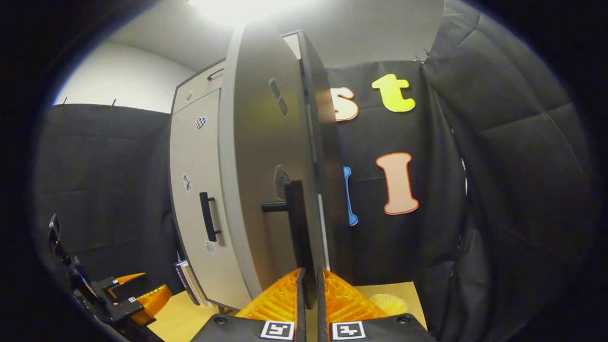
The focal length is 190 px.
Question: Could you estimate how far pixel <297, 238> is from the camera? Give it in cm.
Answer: around 13.4 cm

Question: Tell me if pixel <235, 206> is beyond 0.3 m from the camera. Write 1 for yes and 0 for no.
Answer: 0

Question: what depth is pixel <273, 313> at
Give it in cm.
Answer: around 7.1 cm

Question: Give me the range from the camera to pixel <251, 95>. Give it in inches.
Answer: around 6.8 in

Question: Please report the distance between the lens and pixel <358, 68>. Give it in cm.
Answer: around 94.7 cm

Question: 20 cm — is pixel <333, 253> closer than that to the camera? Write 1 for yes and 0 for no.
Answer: 0

